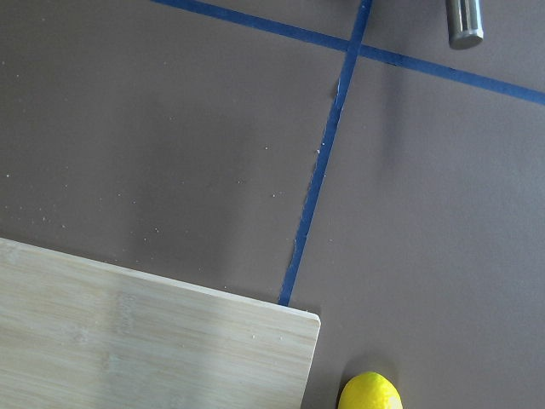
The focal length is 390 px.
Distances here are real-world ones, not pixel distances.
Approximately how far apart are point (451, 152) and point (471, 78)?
0.067m

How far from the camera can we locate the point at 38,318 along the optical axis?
35.4 centimetres

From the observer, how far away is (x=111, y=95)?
0.356 metres

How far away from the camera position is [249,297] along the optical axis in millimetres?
364

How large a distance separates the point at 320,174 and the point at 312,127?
43 mm

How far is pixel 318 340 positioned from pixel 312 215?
11.7cm

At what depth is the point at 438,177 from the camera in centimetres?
35.3

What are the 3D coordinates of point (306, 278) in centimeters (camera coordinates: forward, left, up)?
(36.2, -3.0, -6.9)

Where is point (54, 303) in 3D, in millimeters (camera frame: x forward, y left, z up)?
(353, 196, -90)

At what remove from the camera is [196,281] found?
0.364m

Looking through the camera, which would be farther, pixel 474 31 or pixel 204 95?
pixel 204 95

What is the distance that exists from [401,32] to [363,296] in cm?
23.9

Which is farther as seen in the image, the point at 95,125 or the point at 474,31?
the point at 95,125

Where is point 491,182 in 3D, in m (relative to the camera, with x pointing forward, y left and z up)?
(0.353, -0.196, 0.018)

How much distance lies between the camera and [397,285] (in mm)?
360

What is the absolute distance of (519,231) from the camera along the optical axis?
13.98 inches

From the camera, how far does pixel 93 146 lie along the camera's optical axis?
0.360 m

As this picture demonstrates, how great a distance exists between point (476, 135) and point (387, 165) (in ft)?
0.270

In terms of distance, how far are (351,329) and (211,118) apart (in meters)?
0.232

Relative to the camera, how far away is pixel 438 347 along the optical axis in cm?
36.3
